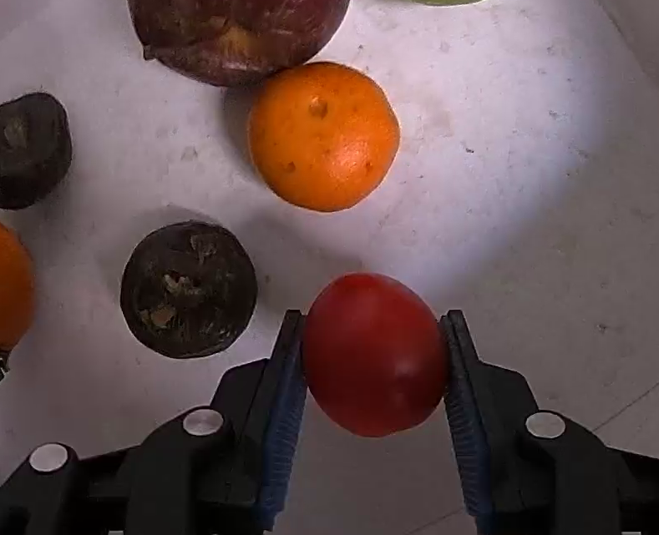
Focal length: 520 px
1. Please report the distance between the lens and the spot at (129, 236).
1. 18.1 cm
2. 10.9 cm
1.
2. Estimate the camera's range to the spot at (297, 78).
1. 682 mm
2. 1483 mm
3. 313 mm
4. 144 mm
4.
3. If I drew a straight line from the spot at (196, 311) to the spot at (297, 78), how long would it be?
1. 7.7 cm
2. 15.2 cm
1.
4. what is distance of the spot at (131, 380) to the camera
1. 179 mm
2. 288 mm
1.
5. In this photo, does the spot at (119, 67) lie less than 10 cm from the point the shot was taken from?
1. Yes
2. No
2.
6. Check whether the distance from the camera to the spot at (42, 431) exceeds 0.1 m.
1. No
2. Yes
2.
